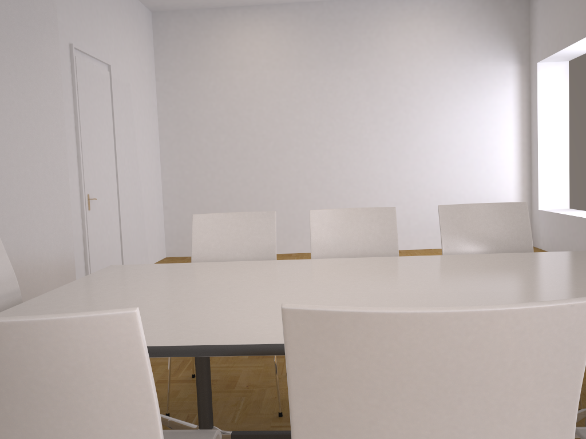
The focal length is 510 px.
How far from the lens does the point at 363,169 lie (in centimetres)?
712

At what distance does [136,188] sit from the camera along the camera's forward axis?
6.36 meters

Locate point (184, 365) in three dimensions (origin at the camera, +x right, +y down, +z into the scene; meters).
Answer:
(-0.66, 0.95, 3.07)

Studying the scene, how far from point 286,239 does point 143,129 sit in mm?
2456

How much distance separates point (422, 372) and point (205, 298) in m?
1.06

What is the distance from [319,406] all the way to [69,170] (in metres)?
4.47

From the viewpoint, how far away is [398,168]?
7.09 metres

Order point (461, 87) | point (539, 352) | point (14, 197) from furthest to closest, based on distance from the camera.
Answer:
1. point (461, 87)
2. point (14, 197)
3. point (539, 352)

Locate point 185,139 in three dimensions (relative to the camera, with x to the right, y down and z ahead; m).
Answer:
(-1.54, -0.99, 7.26)

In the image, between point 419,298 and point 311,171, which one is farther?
point 311,171

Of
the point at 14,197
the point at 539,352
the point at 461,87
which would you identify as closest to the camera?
the point at 539,352

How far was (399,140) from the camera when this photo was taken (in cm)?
706

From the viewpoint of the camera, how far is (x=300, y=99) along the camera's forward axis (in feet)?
23.3

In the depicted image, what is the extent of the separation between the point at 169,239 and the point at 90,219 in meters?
2.36

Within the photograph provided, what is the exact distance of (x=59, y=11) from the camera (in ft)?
15.2

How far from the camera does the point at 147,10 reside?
23.0ft

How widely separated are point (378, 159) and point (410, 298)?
5.65m

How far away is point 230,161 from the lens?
724cm

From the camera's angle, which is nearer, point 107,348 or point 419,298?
point 107,348

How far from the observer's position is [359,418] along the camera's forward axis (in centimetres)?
83

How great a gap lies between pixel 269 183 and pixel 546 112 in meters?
3.81

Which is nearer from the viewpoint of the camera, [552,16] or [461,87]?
[552,16]

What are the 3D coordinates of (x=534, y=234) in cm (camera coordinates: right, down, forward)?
(330, 35, 695)
